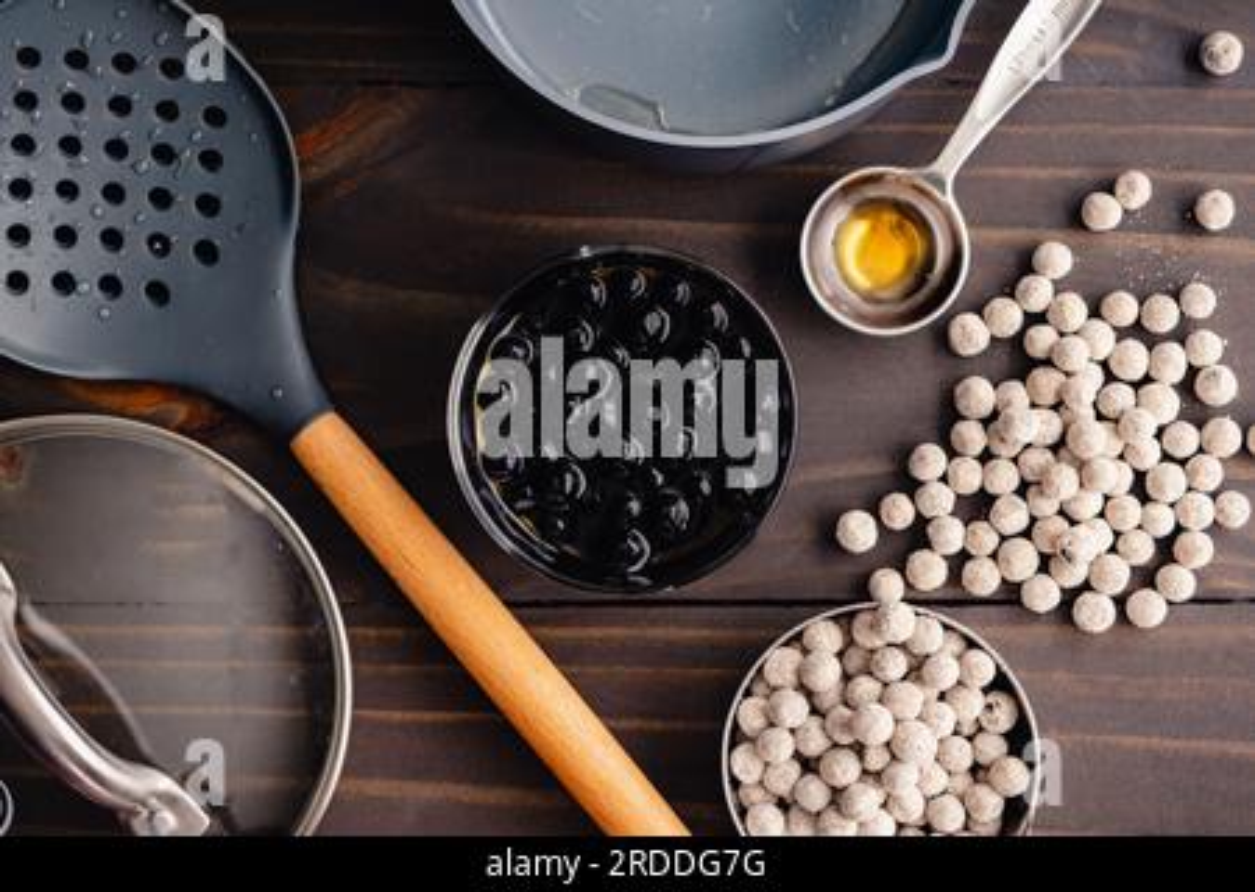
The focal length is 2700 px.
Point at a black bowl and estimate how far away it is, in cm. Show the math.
Location: (623, 419)
Edge pixels: (464, 489), (782, 352)
Size in the image = √((782 - 464)² + (489 - 352)²) = 346 px
Physical size ≈ 9.1 cm
Distance from the camera = focal length × physical size / size in the image = 2700 × 9.1 / 346 = 71.0 cm
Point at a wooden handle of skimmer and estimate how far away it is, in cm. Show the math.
Location: (483, 636)
Edge pixels: (310, 425), (651, 832)
Size in the image = √((651 - 310)² + (832 - 425)²) = 531 px
Physical size ≈ 13.9 cm
Distance from the camera = focal length × physical size / size in the image = 2700 × 13.9 / 531 = 70.7 cm
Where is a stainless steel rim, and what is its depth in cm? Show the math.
Location: (863, 609)
Edge pixels: (732, 706), (1036, 714)
Size in the image = √((1036 - 732)² + (714 - 706)²) = 304 px
Physical size ≈ 8.1 cm
Distance from the camera = focal length × physical size / size in the image = 2700 × 8.1 / 304 = 71.9 cm
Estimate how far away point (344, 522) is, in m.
0.727
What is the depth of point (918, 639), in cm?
71.6
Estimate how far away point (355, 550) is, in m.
0.727
